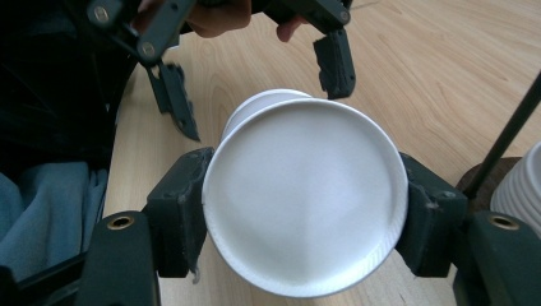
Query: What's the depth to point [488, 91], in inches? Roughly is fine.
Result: 11 in
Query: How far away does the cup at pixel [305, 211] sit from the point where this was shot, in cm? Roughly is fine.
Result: 8 cm
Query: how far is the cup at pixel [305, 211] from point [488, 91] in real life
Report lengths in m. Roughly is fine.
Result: 0.29 m
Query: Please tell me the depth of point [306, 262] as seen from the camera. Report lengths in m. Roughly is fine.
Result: 0.08 m
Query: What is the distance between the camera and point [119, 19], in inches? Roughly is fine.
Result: 5 in
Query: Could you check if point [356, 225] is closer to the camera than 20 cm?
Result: Yep
